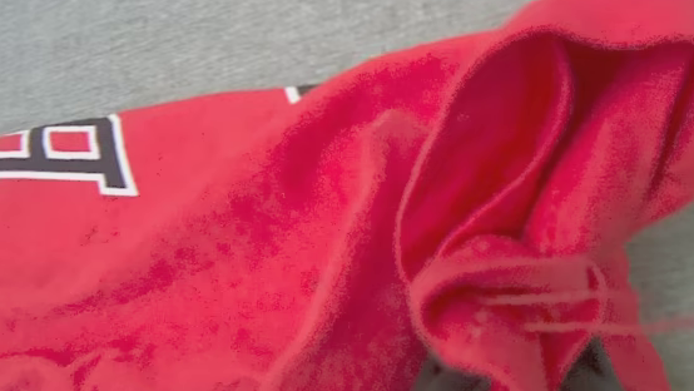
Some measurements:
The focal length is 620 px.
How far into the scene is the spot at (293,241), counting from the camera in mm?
165mm

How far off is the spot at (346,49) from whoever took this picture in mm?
186mm

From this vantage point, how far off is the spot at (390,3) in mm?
184mm

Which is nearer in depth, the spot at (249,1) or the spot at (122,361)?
the spot at (122,361)

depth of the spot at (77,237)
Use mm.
203mm

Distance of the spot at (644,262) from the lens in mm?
133mm

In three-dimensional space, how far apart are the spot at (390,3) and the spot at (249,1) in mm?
48mm

